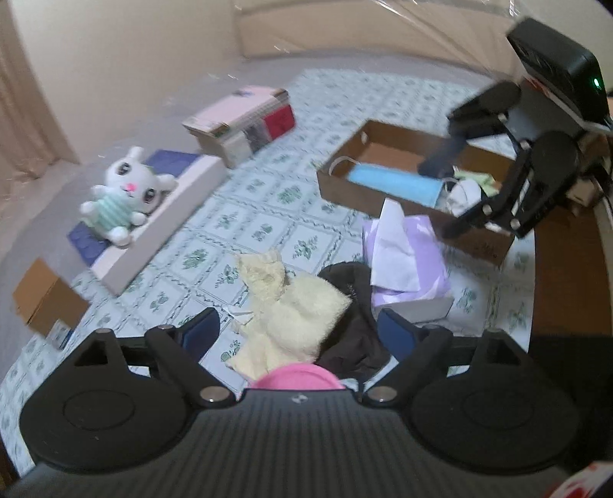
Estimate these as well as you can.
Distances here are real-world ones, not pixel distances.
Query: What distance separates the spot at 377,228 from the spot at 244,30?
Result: 178.8 centimetres
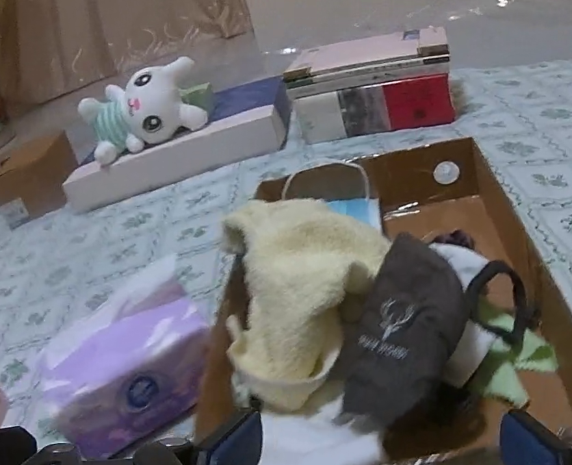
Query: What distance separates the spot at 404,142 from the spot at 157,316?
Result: 41.8 centimetres
